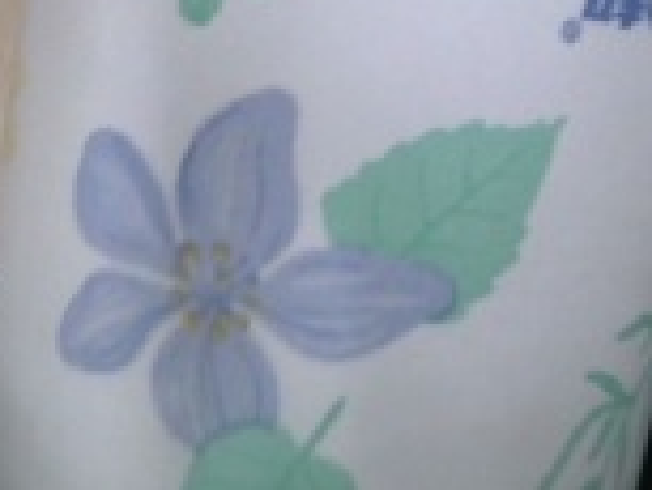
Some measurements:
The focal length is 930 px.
> Checking: how far is pixel (585, 219) from my camera right now? Tell me briefly.
The estimated depth of pixel (585, 219) from the camera is 5.7cm.
> Let me know whether pixel (240, 36) is farther from the camera than 12cm. Write 1 for yes and 0 for no.
0
> How far away from the viewer does pixel (44, 142) sit? Tell me briefly.
The z-distance from the camera to pixel (44, 142) is 5.9cm.
> what is distance of pixel (10, 338) to the camera
Tell me briefly.
In this image, the depth of pixel (10, 338) is roughly 6.3cm.
> How far apart, point to point, are pixel (19, 300) and pixel (394, 432)? Tell me briefly.
In the real scene, pixel (19, 300) and pixel (394, 432) are separated by 2.7cm, point to point.
